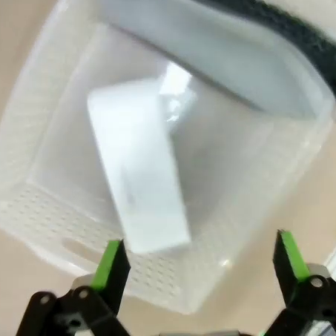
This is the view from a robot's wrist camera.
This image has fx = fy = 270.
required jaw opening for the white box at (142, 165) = 51 mm
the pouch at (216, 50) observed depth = 172 mm
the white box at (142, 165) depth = 187 mm
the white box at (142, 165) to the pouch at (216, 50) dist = 95 mm
